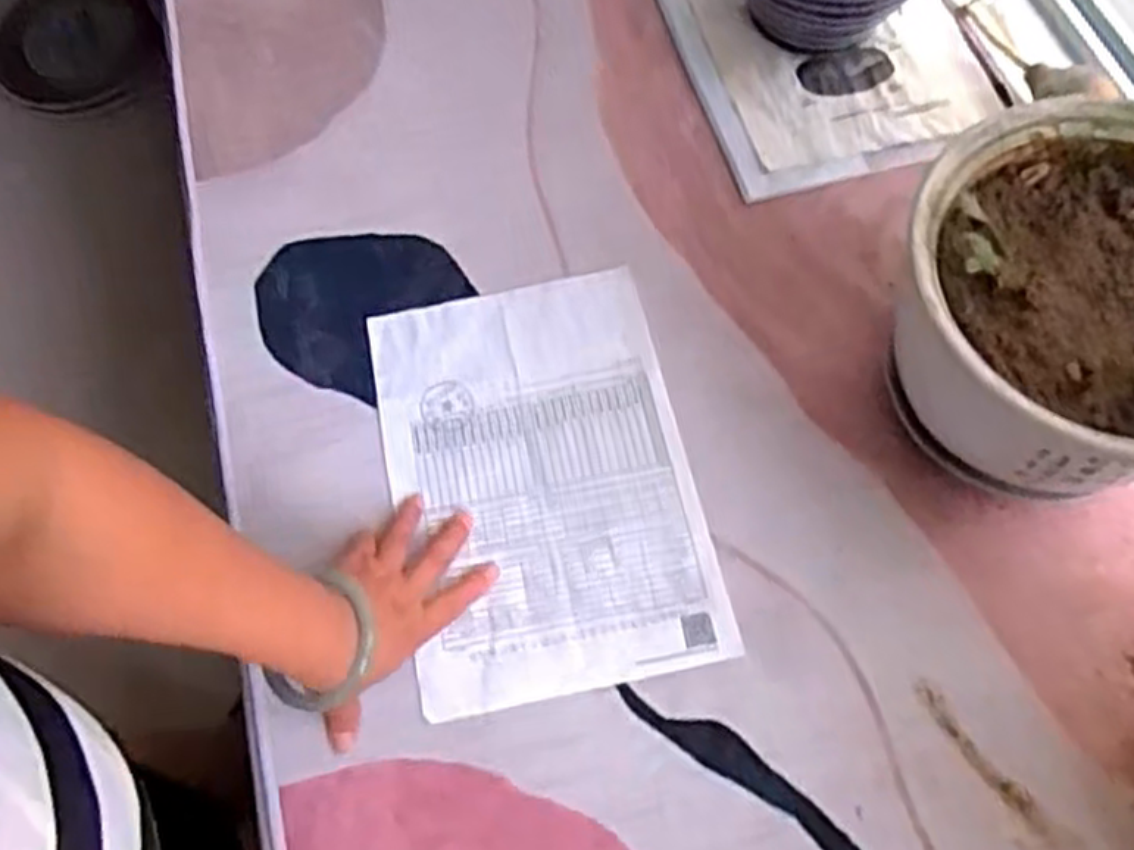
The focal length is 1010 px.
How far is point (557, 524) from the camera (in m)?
0.71
